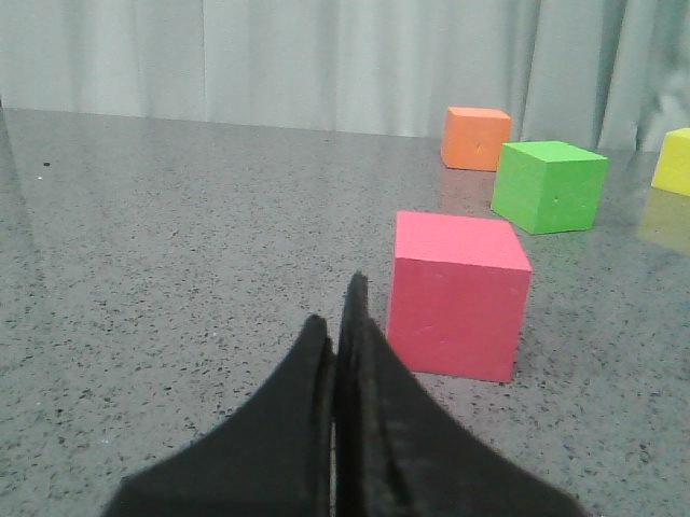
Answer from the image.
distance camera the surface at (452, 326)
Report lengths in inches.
Maybe 9.7 inches.
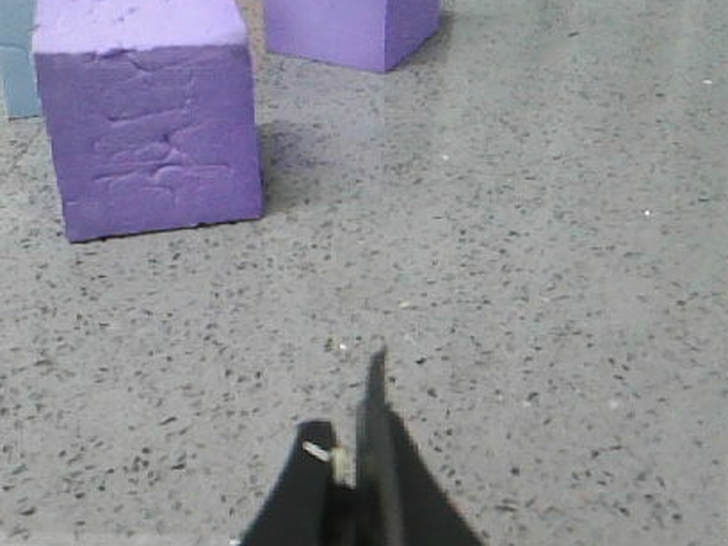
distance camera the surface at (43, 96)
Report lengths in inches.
Maybe 9.2 inches.
